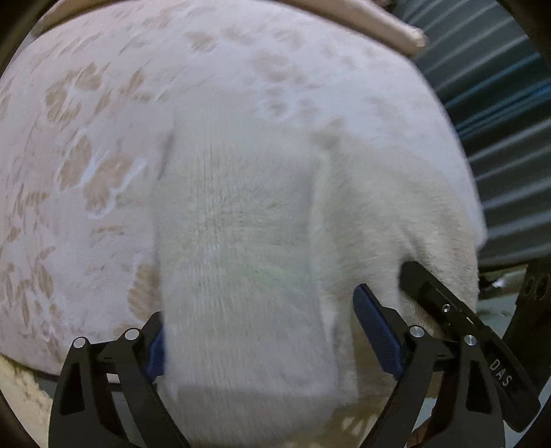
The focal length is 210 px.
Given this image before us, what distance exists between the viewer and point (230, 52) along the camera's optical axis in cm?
25.3

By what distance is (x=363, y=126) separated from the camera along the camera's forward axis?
30.7 centimetres

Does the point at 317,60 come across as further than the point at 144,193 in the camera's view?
Yes

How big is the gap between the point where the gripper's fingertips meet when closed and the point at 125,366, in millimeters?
100

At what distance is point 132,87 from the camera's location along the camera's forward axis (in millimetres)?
183

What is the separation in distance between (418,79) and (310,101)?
0.792 meters

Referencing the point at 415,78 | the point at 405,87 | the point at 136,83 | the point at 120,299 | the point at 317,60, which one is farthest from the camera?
the point at 415,78

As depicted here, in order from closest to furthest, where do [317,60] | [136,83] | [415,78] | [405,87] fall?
[136,83] < [317,60] < [405,87] < [415,78]

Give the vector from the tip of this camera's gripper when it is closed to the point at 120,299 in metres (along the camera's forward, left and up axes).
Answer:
(0.011, 0.141, -0.028)

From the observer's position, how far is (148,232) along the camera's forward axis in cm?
16.5

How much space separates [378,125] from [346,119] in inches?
3.13

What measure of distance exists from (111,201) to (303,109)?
0.876ft

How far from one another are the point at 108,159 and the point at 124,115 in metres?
0.063

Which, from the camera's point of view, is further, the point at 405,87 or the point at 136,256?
the point at 405,87

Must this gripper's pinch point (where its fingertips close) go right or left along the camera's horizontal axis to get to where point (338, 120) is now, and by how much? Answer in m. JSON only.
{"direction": "right", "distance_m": 0.091}

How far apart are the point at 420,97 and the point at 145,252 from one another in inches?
33.35

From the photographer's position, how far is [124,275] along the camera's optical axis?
14.9 centimetres

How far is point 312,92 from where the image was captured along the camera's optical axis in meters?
0.287

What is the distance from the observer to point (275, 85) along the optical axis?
262mm

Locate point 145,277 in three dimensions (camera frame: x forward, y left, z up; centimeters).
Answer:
(15.6, 11.7, -4.2)

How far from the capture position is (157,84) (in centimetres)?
19.8

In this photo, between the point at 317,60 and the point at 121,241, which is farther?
the point at 317,60

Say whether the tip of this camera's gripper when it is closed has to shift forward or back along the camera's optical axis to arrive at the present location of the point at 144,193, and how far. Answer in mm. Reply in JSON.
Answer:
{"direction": "forward", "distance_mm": 39}

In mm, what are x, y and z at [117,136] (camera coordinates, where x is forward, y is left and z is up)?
(168, 179, 102)

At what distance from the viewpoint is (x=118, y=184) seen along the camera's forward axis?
162 mm

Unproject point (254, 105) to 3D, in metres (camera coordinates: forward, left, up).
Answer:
(0.237, 0.031, 0.158)

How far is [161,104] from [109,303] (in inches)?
8.76
